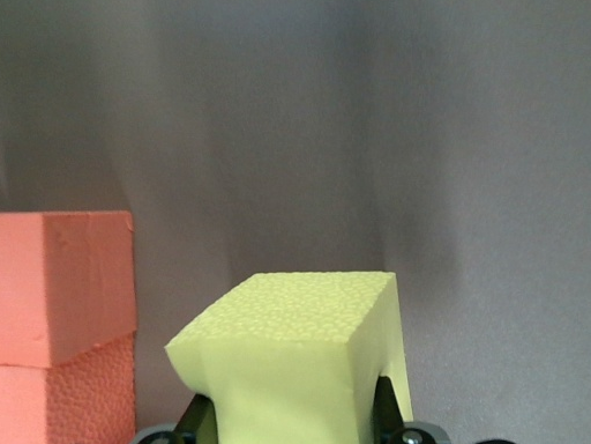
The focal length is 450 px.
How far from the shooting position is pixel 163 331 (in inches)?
9.19

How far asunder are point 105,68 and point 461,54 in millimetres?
178

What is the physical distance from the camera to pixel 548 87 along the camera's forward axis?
0.612 ft

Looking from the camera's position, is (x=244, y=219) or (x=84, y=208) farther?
(x=84, y=208)

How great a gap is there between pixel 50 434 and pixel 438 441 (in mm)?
155

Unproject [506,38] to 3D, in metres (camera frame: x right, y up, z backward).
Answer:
(0.092, 0.080, -0.191)

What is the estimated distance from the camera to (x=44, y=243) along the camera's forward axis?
18.0cm

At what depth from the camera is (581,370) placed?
0.602 ft

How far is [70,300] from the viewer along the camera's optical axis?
19.2 cm

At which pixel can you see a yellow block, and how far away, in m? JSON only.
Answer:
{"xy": [301, 406], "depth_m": 0.119}

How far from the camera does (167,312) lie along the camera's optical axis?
0.764ft

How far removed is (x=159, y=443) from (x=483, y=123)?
174mm

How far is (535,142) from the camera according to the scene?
0.617ft

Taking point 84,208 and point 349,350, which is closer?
point 349,350

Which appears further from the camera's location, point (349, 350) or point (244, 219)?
point (244, 219)

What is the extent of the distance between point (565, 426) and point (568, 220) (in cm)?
9.1

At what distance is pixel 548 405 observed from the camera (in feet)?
0.613

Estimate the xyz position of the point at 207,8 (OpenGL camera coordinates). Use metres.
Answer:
(-0.043, 0.105, -0.226)
